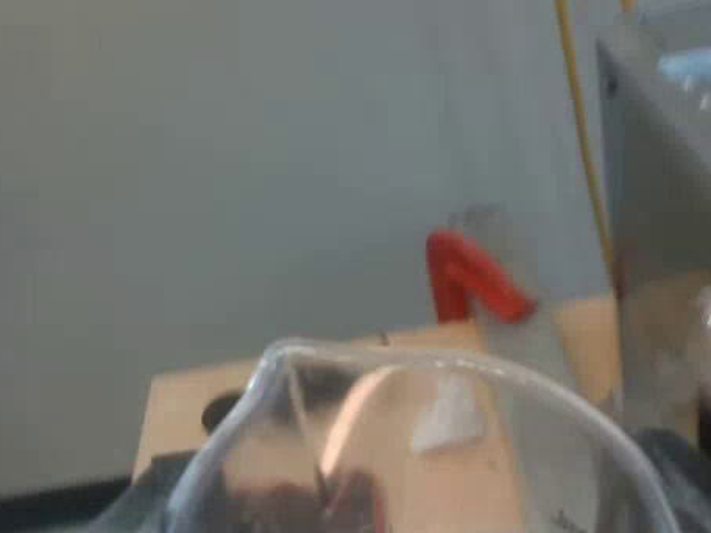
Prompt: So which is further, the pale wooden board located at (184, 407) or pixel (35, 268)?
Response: pixel (35, 268)

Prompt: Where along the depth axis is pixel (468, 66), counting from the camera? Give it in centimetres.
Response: roughly 114 centimetres

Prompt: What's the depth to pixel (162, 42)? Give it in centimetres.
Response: roughly 111 centimetres

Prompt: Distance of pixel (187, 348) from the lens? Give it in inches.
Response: roughly 55 inches

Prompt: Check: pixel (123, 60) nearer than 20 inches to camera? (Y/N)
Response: N

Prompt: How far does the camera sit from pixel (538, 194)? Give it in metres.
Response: roughly 1.25 metres

